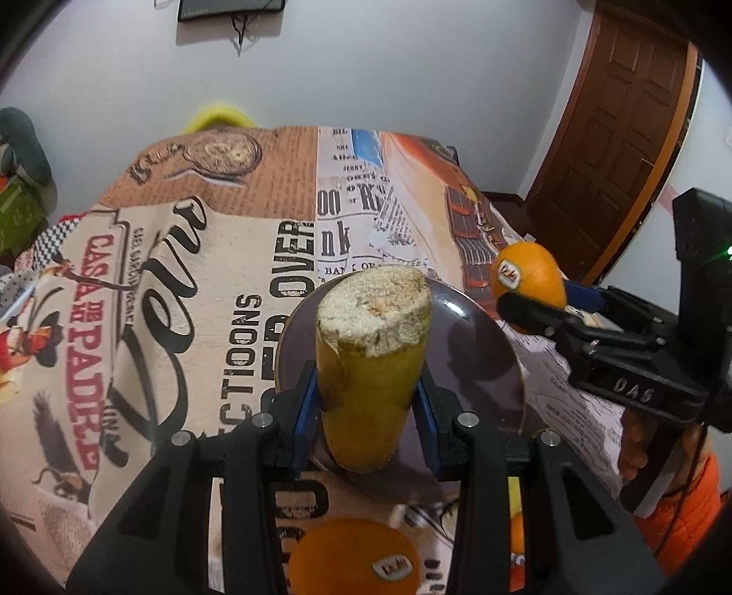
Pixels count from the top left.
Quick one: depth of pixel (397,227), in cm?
33.4 centimeters.
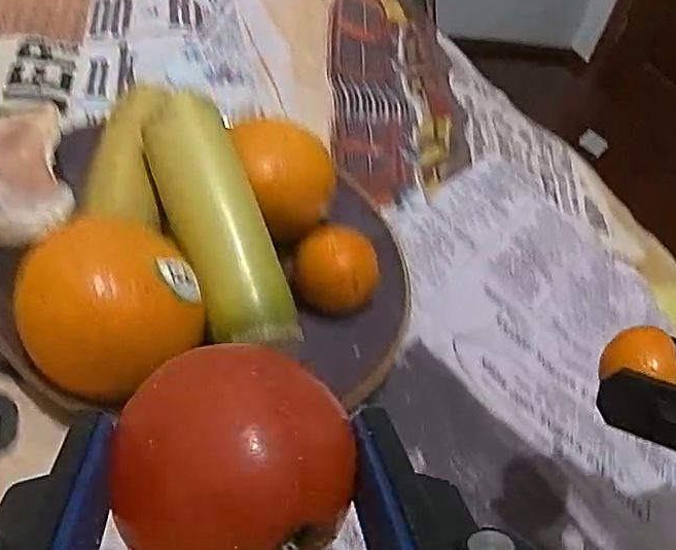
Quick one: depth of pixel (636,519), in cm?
25.9 centimeters.
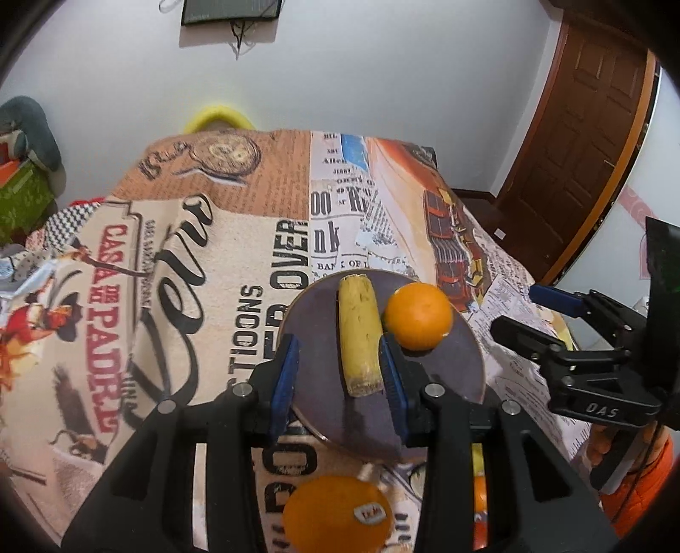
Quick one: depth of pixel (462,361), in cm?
22.7 centimeters.
